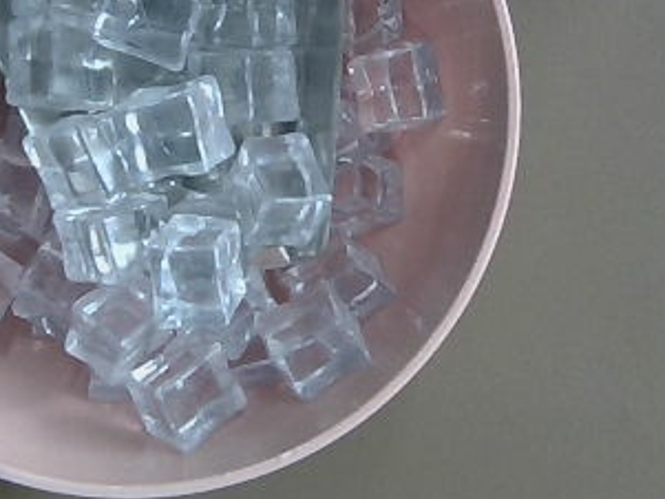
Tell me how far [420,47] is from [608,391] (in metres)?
0.156

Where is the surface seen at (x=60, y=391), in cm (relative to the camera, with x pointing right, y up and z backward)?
(-8.1, -4.2, -30.8)

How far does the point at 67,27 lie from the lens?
263 millimetres

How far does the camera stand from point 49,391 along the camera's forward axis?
307mm

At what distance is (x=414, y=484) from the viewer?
379 mm

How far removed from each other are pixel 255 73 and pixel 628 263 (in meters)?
0.177

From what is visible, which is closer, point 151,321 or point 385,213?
point 151,321

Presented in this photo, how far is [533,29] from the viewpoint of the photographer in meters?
0.366

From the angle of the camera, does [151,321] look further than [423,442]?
No

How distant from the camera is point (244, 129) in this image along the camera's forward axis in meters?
0.270

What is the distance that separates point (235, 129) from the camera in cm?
26.9

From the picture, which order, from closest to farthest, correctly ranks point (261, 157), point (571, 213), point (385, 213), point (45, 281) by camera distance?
point (261, 157)
point (45, 281)
point (385, 213)
point (571, 213)

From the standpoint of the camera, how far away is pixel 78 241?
27.3 cm

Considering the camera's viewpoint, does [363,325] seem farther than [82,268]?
Yes

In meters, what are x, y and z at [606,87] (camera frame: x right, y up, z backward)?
(0.100, 0.059, -0.371)

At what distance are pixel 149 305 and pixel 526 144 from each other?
16.0 centimetres

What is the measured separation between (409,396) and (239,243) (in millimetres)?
126

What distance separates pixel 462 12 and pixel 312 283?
0.089 meters

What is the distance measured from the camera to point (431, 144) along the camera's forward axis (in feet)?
1.029

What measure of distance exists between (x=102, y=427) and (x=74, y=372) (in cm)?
2.5

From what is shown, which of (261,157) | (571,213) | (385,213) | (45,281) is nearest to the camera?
(261,157)

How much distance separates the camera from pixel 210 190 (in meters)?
0.274

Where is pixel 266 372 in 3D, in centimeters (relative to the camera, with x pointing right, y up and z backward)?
(-1.9, -3.5, -29.6)
